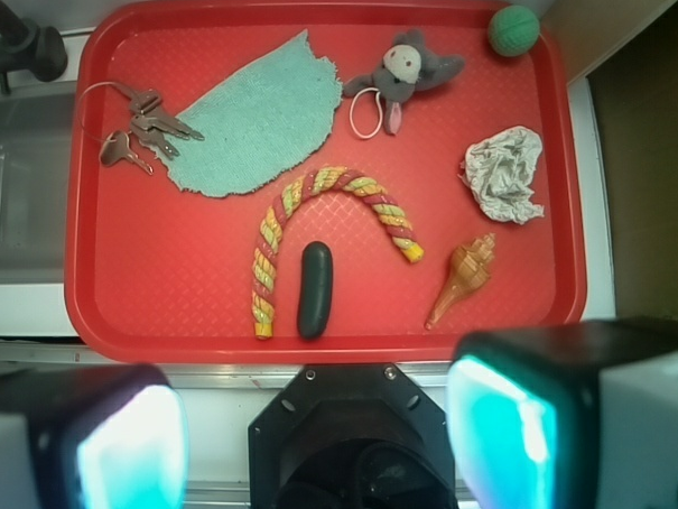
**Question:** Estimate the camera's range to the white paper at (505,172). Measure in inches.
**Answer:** Depth: 11.9 inches.

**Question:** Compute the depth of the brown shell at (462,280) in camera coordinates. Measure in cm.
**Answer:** About 28.9 centimeters from the camera.

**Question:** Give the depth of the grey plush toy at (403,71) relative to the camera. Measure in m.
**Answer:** Around 0.288 meters.

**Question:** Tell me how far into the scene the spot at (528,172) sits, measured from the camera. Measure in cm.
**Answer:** Maybe 29.8 centimeters.

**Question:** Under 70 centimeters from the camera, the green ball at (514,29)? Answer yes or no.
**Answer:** yes

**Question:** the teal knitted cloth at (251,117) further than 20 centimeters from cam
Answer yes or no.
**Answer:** yes

